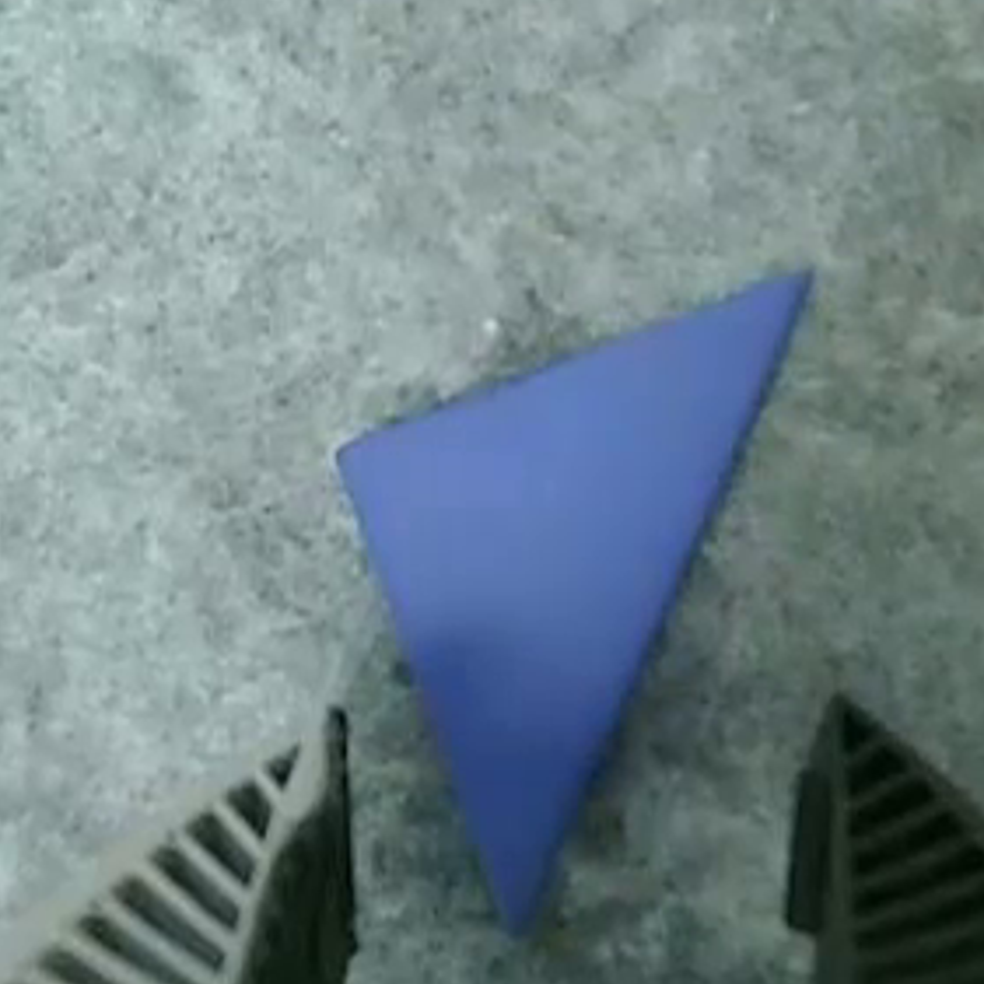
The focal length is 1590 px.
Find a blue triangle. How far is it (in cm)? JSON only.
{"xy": [558, 544], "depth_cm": 12.4}
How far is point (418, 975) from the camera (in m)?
0.131
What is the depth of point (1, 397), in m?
0.136
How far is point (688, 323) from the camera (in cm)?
12.6
